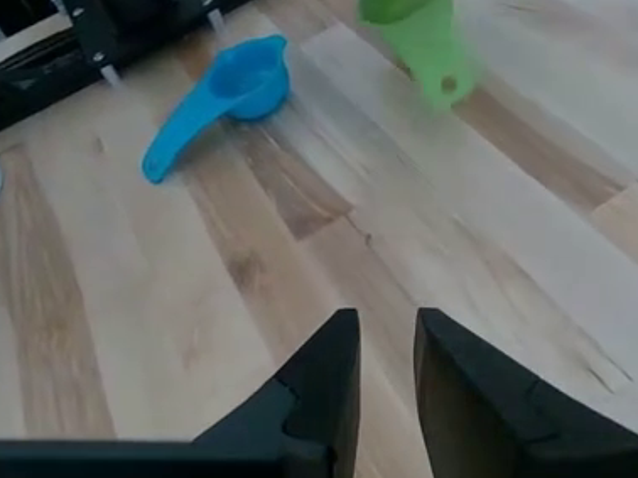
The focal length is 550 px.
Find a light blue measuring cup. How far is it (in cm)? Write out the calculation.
Position in the image: (218, 98)
Edges: (151, 141), (285, 57)
Size in pixels = sqrt((285 - 151)^2 + (141 - 57)^2) = 158 px
True size ≈ 11.4 cm
Depth = focal length * true size / size in pixels = 550 * 11.4 / 158 = 39.7 cm
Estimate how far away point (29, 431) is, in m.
0.29
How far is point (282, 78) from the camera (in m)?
0.40
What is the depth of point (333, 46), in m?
0.44
